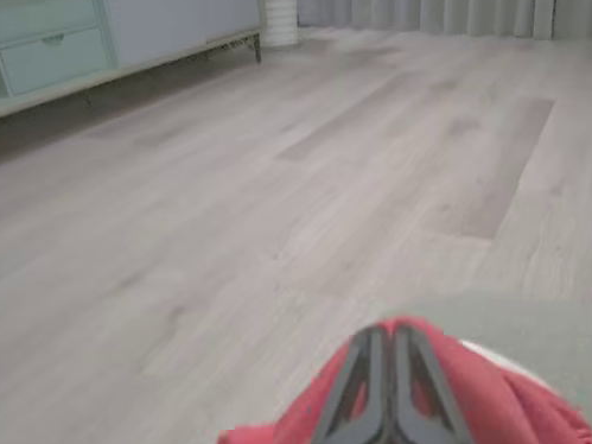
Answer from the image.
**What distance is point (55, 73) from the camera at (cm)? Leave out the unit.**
205.9

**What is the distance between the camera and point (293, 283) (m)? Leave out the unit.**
1.158

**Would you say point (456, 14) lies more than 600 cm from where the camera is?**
no

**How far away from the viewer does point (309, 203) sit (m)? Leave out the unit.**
1.489

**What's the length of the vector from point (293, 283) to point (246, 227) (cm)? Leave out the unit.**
29.1

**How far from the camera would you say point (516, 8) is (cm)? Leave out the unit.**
341.3

